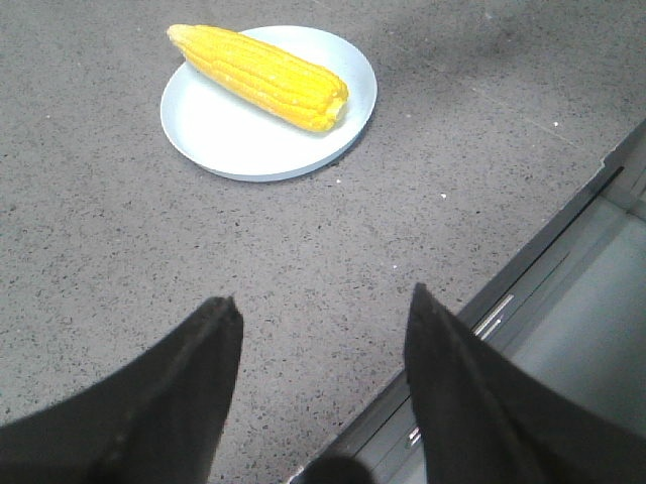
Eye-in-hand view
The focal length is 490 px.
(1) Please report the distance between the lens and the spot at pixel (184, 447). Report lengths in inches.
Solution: 3.4
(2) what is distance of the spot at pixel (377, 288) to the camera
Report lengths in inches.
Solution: 12.9
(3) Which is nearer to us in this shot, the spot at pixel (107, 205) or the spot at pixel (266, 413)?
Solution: spot at pixel (266, 413)
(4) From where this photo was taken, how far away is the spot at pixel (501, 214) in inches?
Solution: 14.0
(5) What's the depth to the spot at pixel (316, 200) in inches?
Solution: 14.8
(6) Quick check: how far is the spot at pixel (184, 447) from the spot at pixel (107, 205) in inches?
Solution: 13.3
